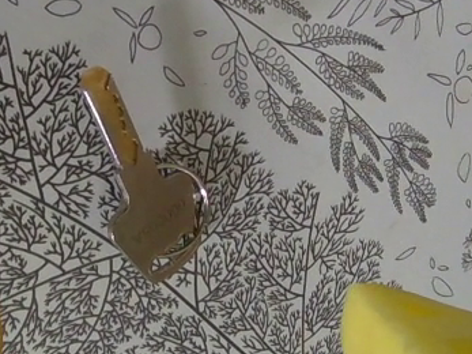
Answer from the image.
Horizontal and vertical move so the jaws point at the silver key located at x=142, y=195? left 0.7 cm and up 0.2 cm
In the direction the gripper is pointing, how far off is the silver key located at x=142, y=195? 3.4 cm
